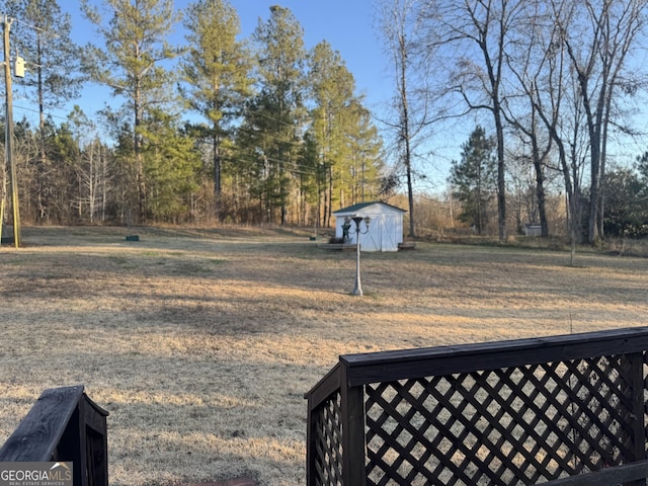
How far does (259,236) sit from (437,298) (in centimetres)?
2009

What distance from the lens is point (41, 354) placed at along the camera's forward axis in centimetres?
456

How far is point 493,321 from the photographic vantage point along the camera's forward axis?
643cm

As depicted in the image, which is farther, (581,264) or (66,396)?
(581,264)

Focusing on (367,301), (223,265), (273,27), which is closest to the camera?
(367,301)

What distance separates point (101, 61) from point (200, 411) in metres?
28.3

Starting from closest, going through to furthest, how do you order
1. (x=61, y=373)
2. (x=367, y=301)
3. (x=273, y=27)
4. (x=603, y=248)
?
(x=61, y=373)
(x=367, y=301)
(x=603, y=248)
(x=273, y=27)

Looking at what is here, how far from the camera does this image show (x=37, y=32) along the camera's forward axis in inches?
970

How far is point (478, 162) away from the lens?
35375mm

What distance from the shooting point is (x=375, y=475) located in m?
2.73

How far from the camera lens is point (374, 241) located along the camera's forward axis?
772 inches

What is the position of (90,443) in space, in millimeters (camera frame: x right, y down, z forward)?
(-930, 801, 1624)

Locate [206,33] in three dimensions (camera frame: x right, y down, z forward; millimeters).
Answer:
(-7813, -13849, 26984)

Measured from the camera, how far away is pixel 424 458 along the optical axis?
160 centimetres

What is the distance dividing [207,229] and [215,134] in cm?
696

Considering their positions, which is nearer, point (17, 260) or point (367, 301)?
point (367, 301)

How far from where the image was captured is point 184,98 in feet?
90.3

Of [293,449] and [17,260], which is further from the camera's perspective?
[17,260]

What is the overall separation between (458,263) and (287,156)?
21086mm

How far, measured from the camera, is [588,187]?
25.4 m

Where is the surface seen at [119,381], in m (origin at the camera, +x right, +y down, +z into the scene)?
(-1.94, 1.32, 3.88)

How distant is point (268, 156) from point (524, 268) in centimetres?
2292

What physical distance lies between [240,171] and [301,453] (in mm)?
30031
